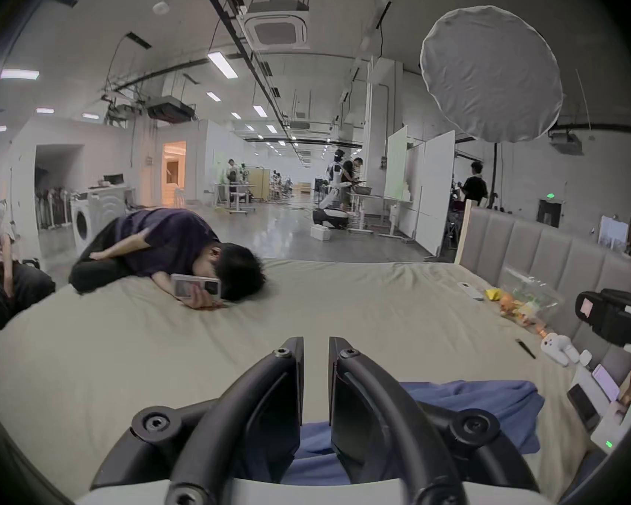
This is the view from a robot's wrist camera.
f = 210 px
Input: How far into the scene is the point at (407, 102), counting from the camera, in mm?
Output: 5155
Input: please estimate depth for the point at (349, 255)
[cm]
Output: 271
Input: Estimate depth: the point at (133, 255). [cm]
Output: 67
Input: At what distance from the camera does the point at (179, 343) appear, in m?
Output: 0.41
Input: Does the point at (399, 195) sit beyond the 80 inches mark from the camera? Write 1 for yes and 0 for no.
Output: 1
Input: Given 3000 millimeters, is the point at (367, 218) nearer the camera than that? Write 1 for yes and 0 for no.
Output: 0
